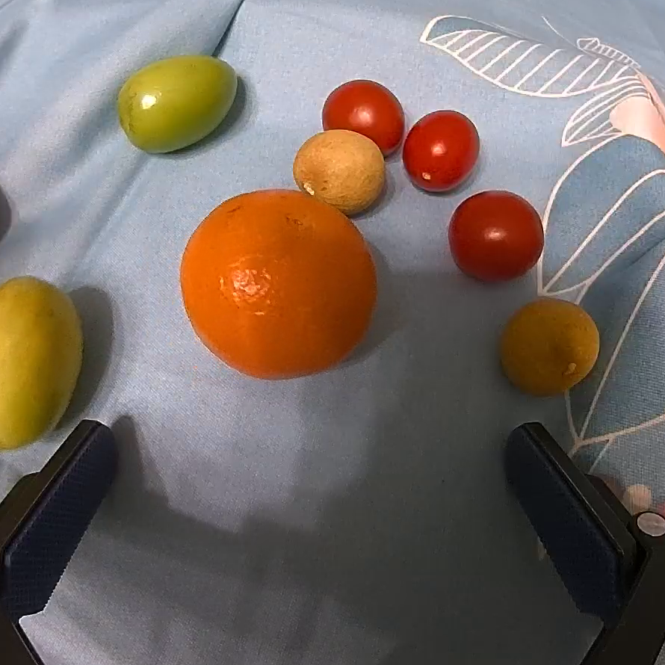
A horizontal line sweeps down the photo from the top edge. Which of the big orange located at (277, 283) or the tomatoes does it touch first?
the tomatoes
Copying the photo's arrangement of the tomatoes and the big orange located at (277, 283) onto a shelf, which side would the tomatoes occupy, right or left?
right
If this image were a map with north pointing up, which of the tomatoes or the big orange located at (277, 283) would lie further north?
the tomatoes
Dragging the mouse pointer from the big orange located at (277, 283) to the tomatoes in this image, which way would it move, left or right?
right
